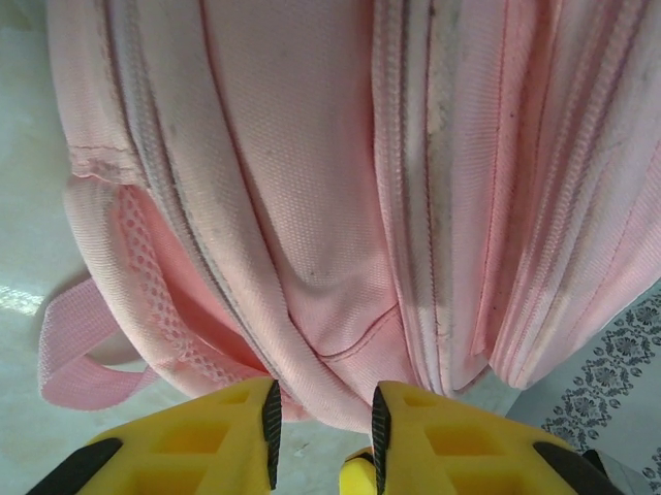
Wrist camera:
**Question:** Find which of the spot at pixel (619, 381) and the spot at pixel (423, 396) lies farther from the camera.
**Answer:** spot at pixel (619, 381)

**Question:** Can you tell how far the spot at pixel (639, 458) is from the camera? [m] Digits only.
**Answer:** 0.597

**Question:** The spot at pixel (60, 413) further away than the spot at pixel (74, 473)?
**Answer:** Yes.

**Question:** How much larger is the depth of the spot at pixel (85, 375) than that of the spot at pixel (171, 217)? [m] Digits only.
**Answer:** 0.076

